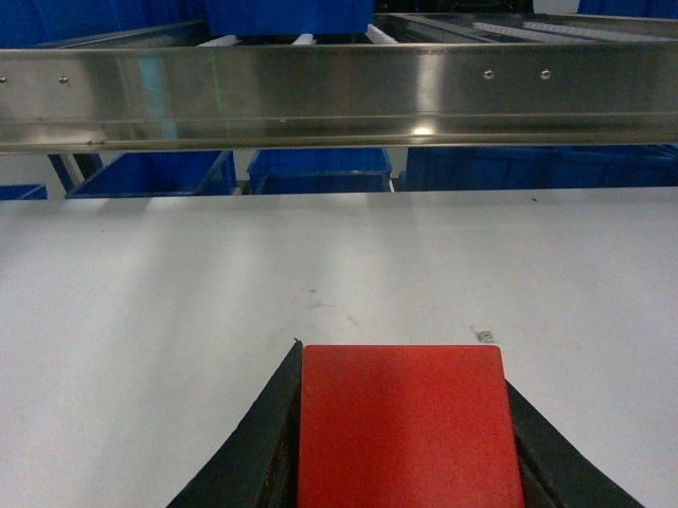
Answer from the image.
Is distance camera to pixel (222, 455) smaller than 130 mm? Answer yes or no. yes
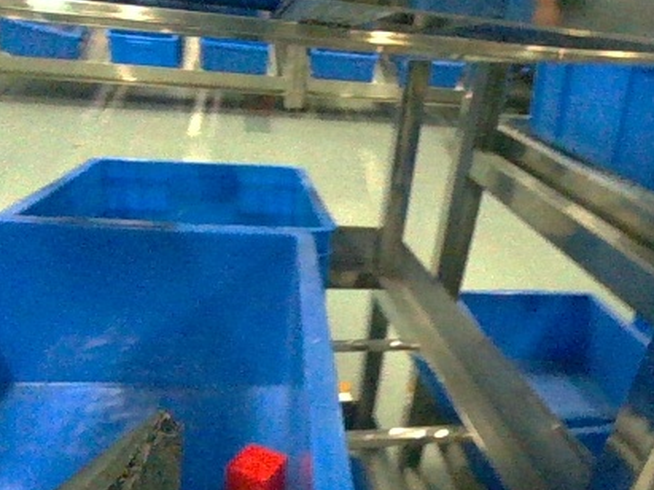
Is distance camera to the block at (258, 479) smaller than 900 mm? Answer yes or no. yes
